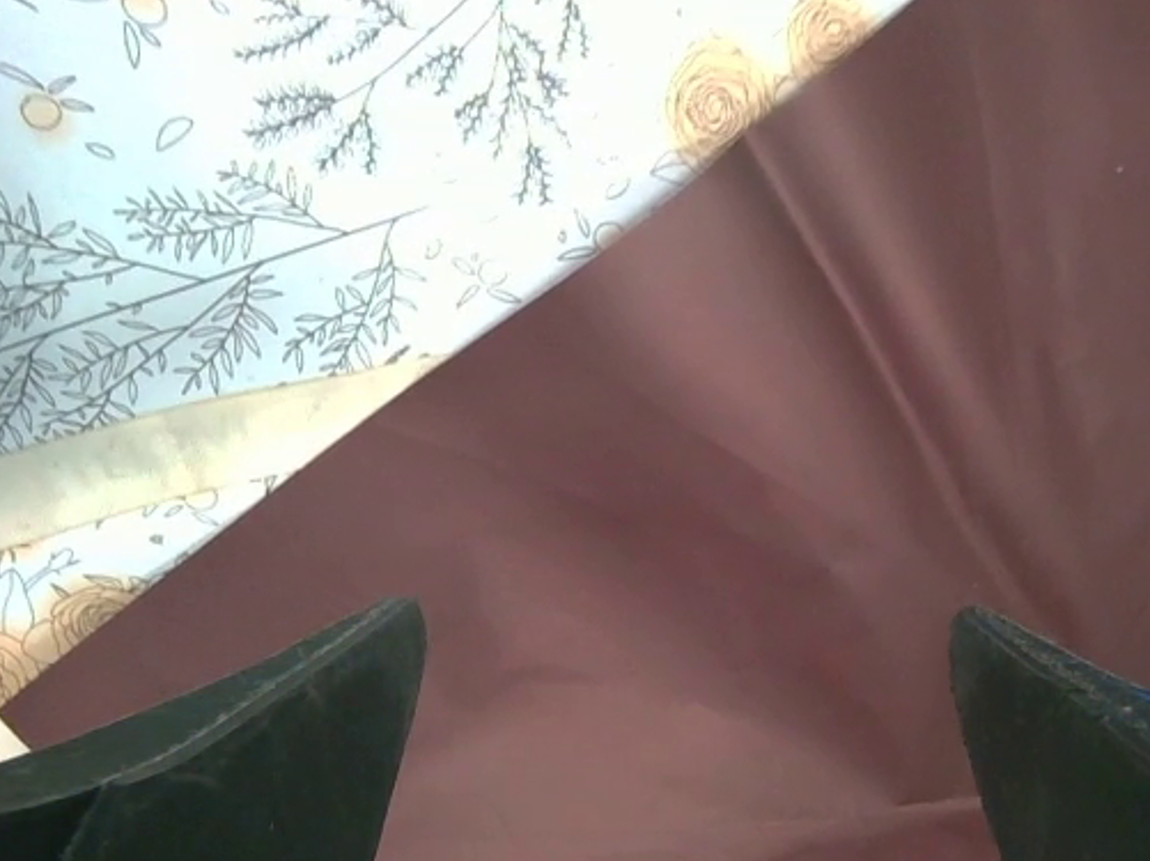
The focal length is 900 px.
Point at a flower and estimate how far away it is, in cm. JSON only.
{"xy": [721, 90], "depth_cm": 27.0}
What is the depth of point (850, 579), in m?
0.329
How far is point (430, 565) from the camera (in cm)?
28.3
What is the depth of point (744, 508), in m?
0.308
